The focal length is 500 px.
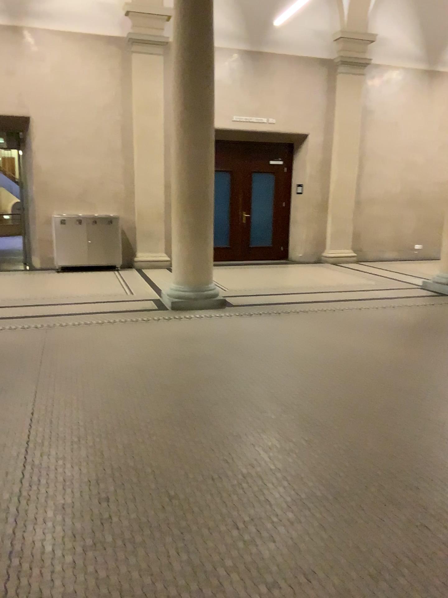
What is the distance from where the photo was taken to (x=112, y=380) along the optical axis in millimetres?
3719

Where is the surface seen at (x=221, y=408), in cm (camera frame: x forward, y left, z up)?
(327, 1, -77)

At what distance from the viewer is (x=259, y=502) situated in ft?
7.48

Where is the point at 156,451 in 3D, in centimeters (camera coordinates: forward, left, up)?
(272, 37, -87)

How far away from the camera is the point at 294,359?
170 inches

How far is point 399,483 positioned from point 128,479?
4.37ft

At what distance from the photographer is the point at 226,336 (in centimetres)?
495

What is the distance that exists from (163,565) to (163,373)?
6.75 ft

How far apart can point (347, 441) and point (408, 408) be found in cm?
69

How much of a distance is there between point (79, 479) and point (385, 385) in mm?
2334

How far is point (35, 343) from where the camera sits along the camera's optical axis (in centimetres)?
463

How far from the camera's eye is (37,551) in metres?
1.94

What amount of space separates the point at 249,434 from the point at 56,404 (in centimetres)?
132

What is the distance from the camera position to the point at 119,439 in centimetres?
284

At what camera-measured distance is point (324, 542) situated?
6.63ft

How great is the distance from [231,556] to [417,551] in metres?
0.75

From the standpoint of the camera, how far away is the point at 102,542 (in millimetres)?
2004

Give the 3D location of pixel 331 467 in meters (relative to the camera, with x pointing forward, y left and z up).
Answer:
(2.59, -0.56, -0.91)
